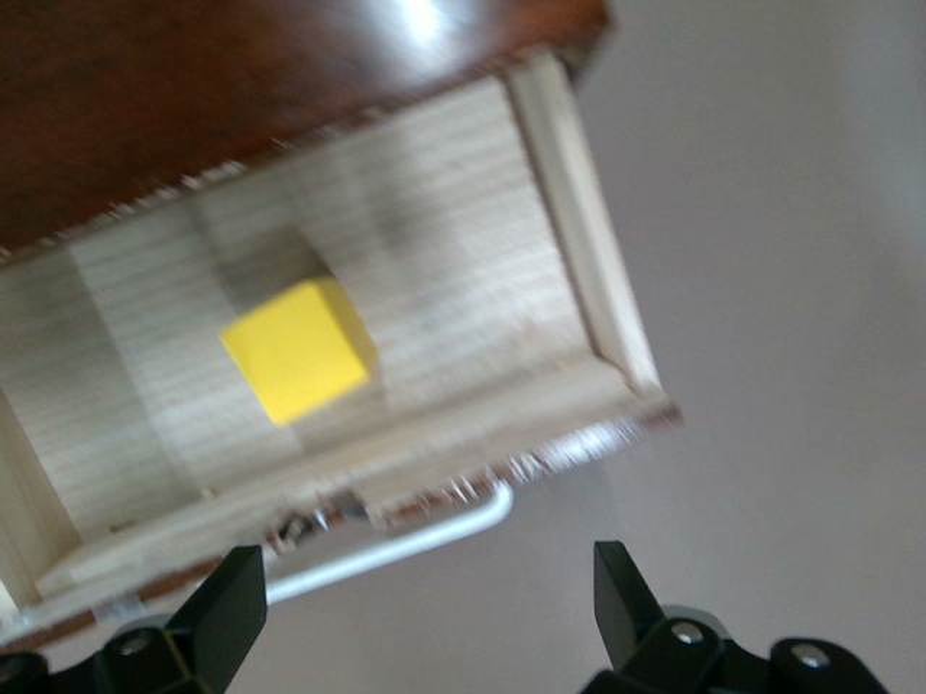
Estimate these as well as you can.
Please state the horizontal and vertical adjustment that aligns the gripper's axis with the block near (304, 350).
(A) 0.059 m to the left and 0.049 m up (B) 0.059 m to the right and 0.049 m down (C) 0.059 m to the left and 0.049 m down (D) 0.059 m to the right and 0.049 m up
A
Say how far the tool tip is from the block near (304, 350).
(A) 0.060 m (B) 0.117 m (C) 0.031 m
B
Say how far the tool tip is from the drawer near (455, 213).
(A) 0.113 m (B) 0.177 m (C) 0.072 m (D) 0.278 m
B
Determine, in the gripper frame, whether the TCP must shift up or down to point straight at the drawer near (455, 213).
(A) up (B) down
A
